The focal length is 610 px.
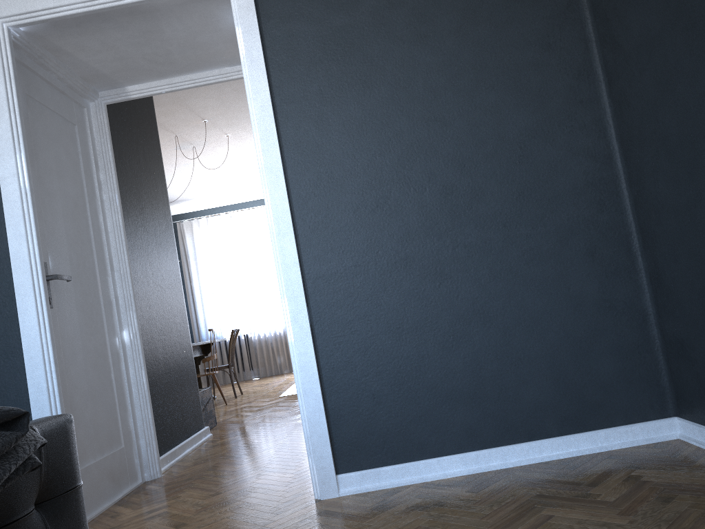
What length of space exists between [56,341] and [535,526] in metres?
2.14

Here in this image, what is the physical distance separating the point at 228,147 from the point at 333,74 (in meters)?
4.69

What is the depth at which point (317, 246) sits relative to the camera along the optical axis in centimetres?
251

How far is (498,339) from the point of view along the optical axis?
8.04ft

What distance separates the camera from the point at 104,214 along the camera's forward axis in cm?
346

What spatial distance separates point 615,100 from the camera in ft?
8.00

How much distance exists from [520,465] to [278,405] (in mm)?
3691

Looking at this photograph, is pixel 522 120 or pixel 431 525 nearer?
pixel 431 525

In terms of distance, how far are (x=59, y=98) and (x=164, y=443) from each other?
2.06 m

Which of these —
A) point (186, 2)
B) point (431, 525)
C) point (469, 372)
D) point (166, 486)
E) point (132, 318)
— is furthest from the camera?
point (132, 318)

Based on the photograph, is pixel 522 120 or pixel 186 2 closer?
pixel 522 120

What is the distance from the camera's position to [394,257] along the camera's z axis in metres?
2.49

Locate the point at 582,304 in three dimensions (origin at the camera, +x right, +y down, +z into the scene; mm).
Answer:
(924, 122, 2450)

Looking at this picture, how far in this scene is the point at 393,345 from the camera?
2466mm

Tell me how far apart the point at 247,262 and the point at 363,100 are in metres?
7.77

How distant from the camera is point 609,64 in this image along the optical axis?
7.99 feet

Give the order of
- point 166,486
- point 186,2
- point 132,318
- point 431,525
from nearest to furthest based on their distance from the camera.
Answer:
point 431,525, point 186,2, point 166,486, point 132,318

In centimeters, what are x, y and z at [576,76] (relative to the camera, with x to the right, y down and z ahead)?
(92, -81, 251)

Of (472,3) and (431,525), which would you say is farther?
(472,3)

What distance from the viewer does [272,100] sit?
255 centimetres

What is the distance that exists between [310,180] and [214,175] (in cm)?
640

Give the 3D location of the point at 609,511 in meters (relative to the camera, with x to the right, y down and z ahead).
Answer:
(0.75, 0.69, 1.77)

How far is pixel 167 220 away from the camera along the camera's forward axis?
15.0 ft
